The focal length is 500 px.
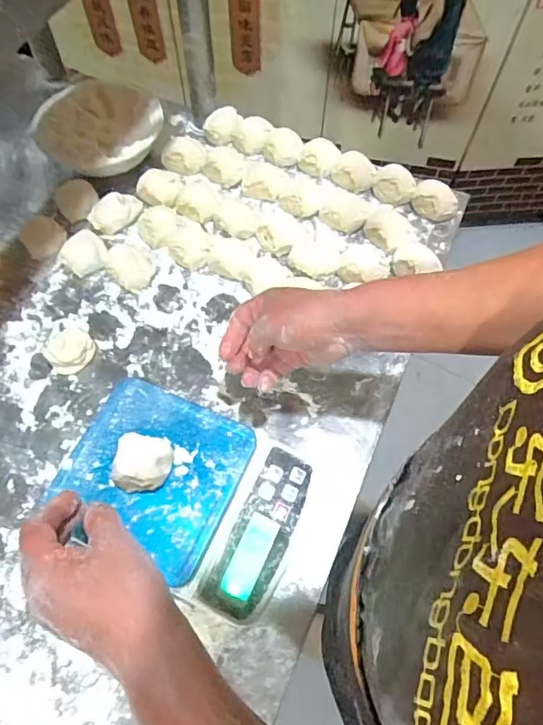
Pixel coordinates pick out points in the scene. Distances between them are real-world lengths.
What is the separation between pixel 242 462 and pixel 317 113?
101.0cm

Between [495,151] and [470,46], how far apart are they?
1.151 ft

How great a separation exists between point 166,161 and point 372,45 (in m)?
0.676

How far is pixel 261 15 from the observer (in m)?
0.985

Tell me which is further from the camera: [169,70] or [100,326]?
[169,70]

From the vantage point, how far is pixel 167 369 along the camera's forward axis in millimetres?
534

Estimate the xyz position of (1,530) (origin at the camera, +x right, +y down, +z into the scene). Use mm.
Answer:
(-243, 151, 450)

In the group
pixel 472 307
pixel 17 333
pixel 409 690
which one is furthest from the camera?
pixel 17 333

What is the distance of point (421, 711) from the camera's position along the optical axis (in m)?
0.191

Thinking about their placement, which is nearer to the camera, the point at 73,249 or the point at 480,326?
the point at 480,326

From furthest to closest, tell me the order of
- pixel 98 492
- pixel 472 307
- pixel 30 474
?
pixel 30 474
pixel 98 492
pixel 472 307

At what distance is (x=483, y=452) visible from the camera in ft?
0.791

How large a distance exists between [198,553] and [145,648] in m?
0.141

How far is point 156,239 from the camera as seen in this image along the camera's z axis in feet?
1.907

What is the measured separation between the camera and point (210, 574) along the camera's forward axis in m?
0.410

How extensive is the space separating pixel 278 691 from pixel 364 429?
0.804ft

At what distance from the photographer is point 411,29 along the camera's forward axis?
1.009m

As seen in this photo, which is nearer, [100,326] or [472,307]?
[472,307]

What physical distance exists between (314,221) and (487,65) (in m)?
0.787

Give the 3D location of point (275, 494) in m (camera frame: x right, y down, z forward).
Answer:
(0.004, 0.119, 0.450)

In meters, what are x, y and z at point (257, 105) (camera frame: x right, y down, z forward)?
(-0.032, -0.594, 1.152)

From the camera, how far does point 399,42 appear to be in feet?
3.405

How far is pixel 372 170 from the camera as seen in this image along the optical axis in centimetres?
64.2
